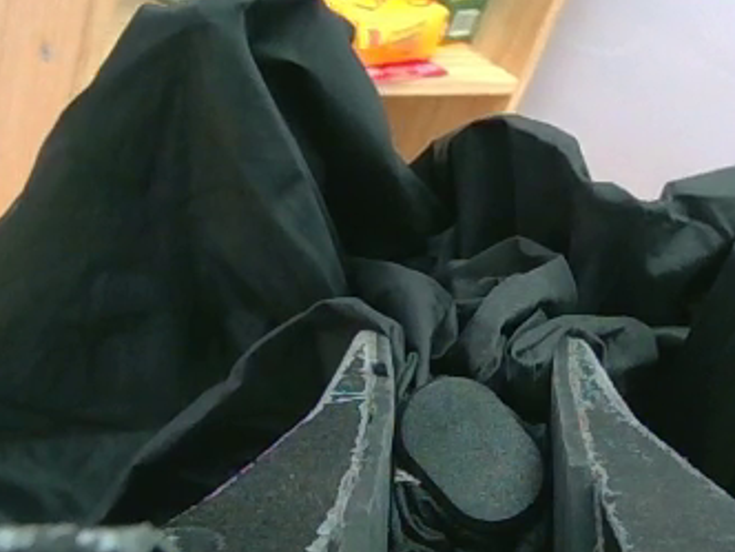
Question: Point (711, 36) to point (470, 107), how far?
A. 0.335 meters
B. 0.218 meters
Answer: B

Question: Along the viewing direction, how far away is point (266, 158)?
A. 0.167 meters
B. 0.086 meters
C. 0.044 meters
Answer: A

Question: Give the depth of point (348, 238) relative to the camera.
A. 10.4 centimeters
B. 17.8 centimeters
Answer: B

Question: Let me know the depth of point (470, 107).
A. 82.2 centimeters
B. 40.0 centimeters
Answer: A

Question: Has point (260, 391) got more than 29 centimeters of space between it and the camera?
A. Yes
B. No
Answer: B

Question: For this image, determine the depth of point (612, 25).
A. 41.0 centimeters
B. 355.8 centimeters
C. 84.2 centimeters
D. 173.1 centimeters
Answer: C

